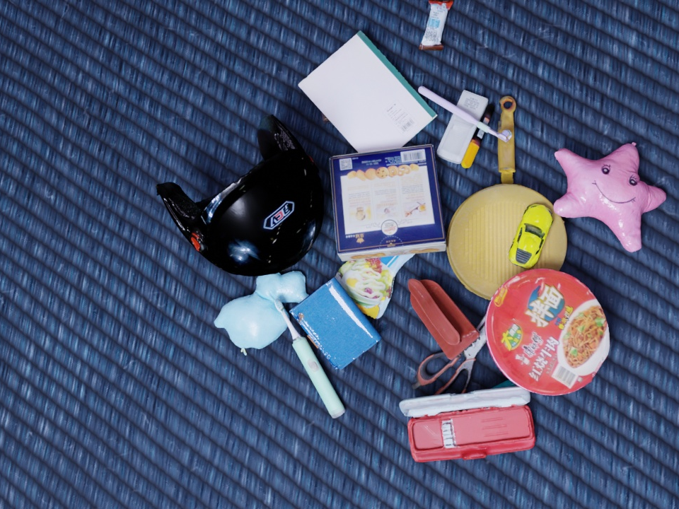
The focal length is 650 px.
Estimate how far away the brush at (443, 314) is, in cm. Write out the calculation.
Edge pixels: (411, 278), (466, 348)
Physical size parallel to the image plane ≈ 14.3 cm
Apparent size = √((466 - 411)² + (348 - 278)²) = 89 px
Distance = focal length · physical size / apparent size = 650 · 14.3 / 89 = 104.4 cm
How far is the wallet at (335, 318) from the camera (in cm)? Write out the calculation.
Edge pixels: (311, 293), (359, 356)
Physical size parallel to the image plane ≈ 13.3 cm
Apparent size = √((359 - 311)² + (356 - 293)²) = 79 px
Distance = focal length · physical size / apparent size = 650 · 13.3 / 79 = 109.4 cm
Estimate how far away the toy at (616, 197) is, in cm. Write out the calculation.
Edge pixels: (555, 201), (664, 201)
Physical size parallel to the image plane ≈ 17.8 cm
Apparent size = 664 - 555 = 109 px
Distance = focal length · physical size / apparent size = 650 · 17.8 / 109 = 106.1 cm
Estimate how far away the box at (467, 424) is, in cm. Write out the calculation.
Edge pixels: (407, 432), (532, 418)
Physical size parallel to the image plane ≈ 20.0 cm
Apparent size = √((532 - 407)² + (432 - 418)²) = 126 px
Distance = focal length · physical size / apparent size = 650 · 20.0 / 126 = 103.2 cm
